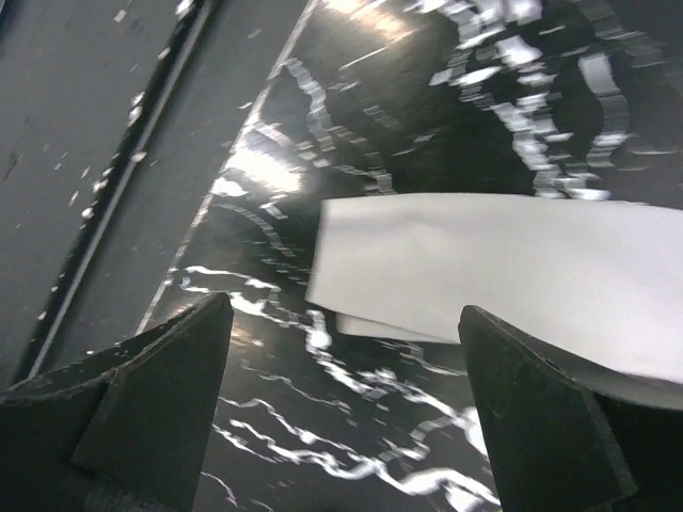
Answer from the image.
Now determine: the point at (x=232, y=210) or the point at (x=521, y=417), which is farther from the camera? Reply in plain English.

The point at (x=232, y=210), by depth.

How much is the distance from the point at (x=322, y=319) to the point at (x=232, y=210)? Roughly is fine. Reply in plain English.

7 cm

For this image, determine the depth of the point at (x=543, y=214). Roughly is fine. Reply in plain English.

I'd say 20 cm.

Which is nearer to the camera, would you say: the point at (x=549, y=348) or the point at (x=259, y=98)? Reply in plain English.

The closer one is the point at (x=549, y=348).

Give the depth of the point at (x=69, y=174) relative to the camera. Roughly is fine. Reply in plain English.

The point at (x=69, y=174) sits about 18 cm away.

